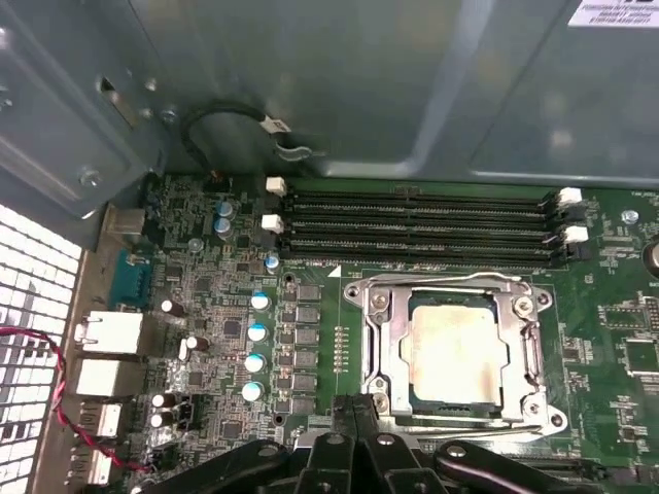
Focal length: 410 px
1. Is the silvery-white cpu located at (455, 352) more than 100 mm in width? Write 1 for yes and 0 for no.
0
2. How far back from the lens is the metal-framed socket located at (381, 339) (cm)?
Approximately 19.0 cm.
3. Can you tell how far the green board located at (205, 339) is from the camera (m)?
Approximately 0.196 m.
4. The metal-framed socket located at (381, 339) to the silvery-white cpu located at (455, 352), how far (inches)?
Approximately 1.3 in.
